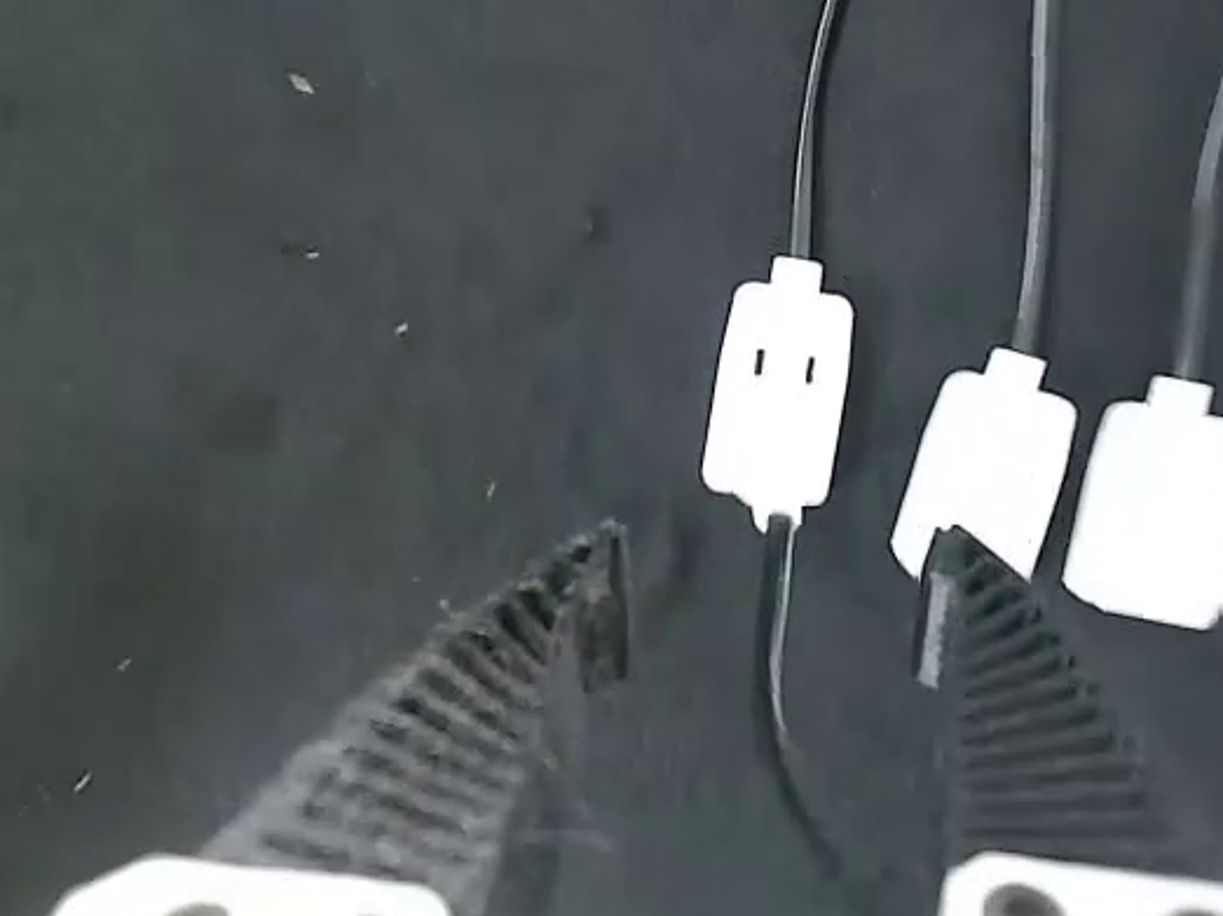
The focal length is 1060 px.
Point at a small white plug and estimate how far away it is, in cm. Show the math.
Pixel: (1170, 465)
Edges: (1157, 619), (1204, 385)
Size in the image = √((1204 − 1157)² + (619 − 385)²) = 239 px
Real size ≈ 5.9 cm
Depth = focal length × real size ÷ size in the image = 1060 × 5.9 ÷ 239 = 26.2 cm
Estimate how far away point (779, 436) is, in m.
0.260
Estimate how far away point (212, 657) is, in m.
0.273
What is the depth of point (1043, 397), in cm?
25.8
